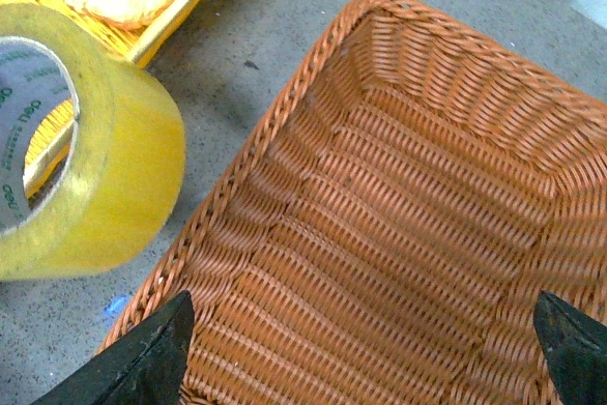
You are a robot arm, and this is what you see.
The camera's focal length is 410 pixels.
1. Which way should the end effector shift to line up with the brown basket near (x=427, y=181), left or right?
right
2. Which way should the end effector shift to line up with the tape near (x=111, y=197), left or right?
left
3. How much farther forward along the tool axis is the brown basket than the fingertips?
approx. 0.198 m
4. Estimate how much forward motion is left before the fingertips come level with the tape.
approx. 0.058 m
